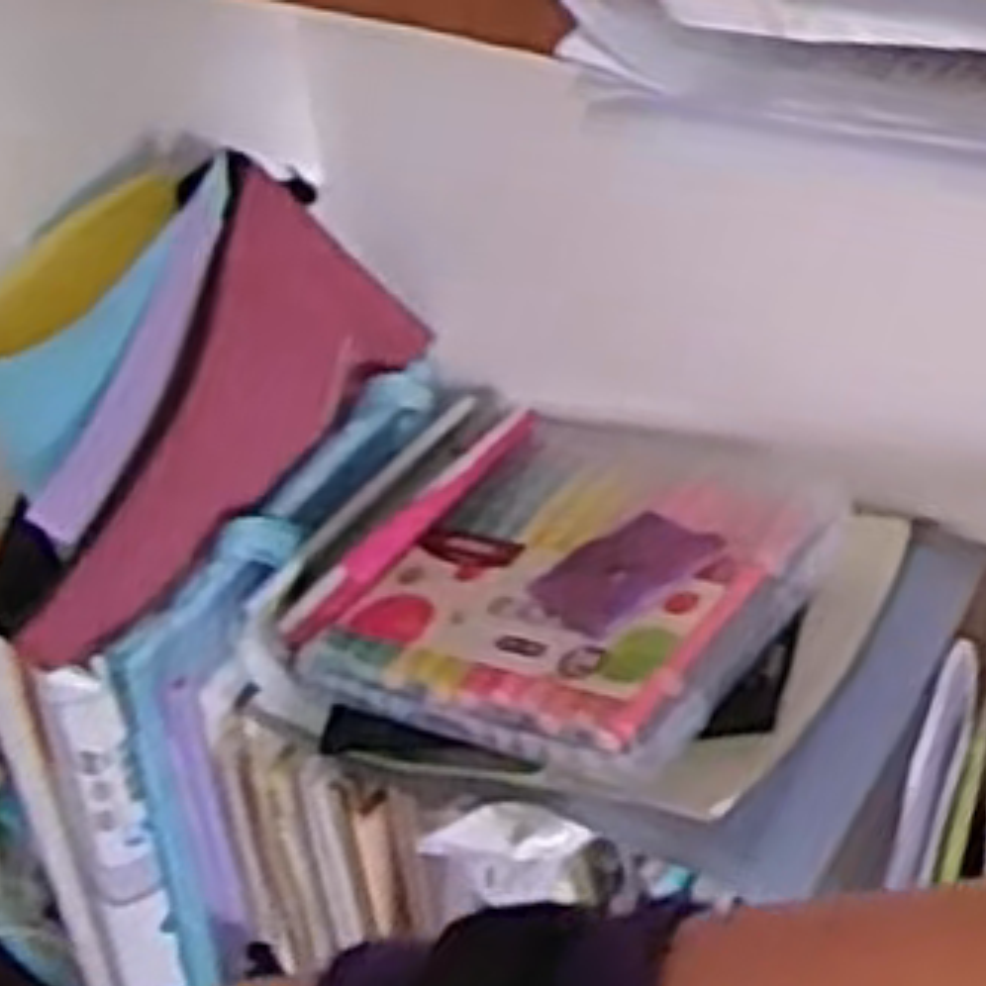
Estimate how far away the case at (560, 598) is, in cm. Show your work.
Edges: (277, 640), (842, 500)
Actual size ~ 26.2 cm
Size in the image = sqrt((842 - 277)**2 + (640 - 500)**2) = 582 px
Focal length ~ 1960 px
Depth = focal length * actual size / size in the image = 1960 * 26.2 / 582 = 88.2 cm
